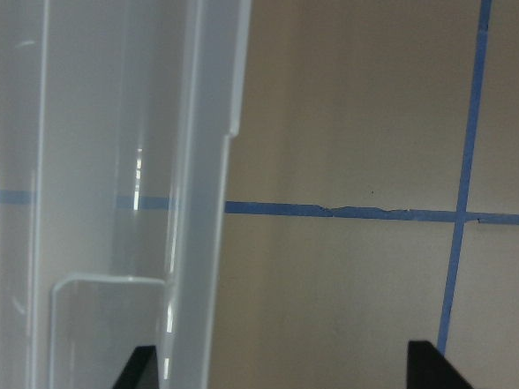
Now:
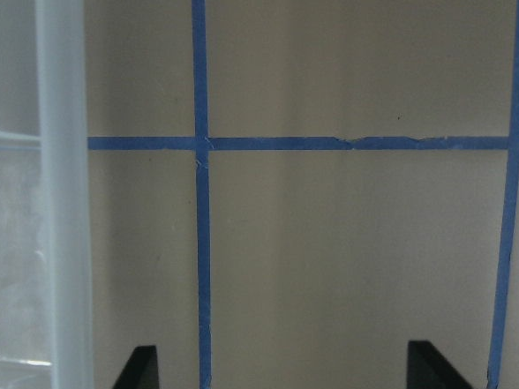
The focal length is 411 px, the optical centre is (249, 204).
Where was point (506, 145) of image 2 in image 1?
[453, 219]
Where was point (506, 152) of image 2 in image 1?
[453, 224]
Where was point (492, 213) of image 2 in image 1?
[440, 272]
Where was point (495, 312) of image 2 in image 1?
hidden
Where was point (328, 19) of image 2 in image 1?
[321, 104]
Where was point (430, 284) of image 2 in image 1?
[388, 331]
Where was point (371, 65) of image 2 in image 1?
[353, 146]
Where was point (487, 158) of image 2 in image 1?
[438, 228]
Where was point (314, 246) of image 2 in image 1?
[295, 300]
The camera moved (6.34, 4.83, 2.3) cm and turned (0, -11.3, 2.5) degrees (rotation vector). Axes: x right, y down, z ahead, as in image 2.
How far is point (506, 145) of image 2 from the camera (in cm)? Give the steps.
Match in image 1: (453, 219)
Lens distortion: small
Without the rotation = (453, 219) rotated by (0, 11.3, -2.5) degrees = (567, 209)
Disparity in y = 209 - 145 = 64 px
Pixels from centre = 209 - 204 = 5 px
Depth = (focal length * move down - pixels from centre * move ahead) / disparity = (411 * 4.83 - 5 * 2.3) / 64 = (1985.13 - 11.5) / 64 = 1973.63 / 64 = 30.8 cm
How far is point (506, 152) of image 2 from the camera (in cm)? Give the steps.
Match in image 1: (453, 224)
Lens distortion: small
Without the rotation = (453, 224) rotated by (0, 11.3, -2.5) degrees = (567, 215)
Disparity in y = 215 - 152 = 63 px
Pixels from centre = 215 - 204 = 11 px
Depth = (focal length * move down - pixels from centre * move ahead) / disparity = (411 * 4.83 - 11 * 2.3) / 63 = (1985.13 - 25.3) / 63 = 1959.83 / 63 = 31.1 cm
